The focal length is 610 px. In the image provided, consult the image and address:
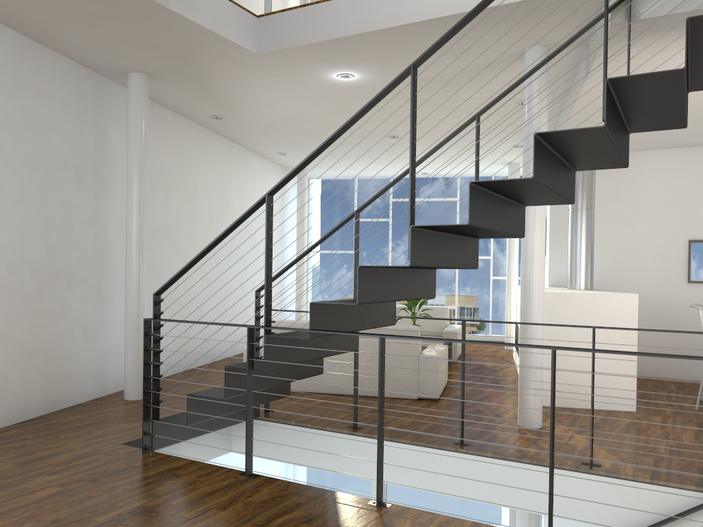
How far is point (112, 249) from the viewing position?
4.69 metres

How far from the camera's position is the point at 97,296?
451 centimetres

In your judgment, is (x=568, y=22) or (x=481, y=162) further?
(x=481, y=162)

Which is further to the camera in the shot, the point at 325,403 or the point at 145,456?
the point at 325,403

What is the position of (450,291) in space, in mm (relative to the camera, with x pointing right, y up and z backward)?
(1474, -176, -9043)

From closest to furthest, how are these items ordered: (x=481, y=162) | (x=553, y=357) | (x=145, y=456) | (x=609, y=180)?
(x=553, y=357) → (x=145, y=456) → (x=609, y=180) → (x=481, y=162)

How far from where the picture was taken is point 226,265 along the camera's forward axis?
670 cm

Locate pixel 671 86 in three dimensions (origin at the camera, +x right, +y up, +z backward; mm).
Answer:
(1165, 701, -2214)

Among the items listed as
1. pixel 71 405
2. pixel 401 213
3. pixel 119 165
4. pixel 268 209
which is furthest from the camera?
pixel 401 213

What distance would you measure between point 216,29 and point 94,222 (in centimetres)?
172

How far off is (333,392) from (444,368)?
0.94 metres

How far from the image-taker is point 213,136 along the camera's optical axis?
632 centimetres

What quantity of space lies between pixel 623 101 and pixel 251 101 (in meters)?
3.47

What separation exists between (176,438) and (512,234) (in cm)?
212

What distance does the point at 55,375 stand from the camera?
4.10m

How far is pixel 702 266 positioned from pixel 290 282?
5190mm

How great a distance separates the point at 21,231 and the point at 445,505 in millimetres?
3360

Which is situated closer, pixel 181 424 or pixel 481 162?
pixel 181 424

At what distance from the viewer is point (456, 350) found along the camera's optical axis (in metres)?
6.70

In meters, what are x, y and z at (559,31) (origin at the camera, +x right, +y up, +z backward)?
(1.22, 1.46, -3.59)

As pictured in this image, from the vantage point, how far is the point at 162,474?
2.87 meters

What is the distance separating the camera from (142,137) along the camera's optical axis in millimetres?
4477

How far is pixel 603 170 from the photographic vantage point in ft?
20.0
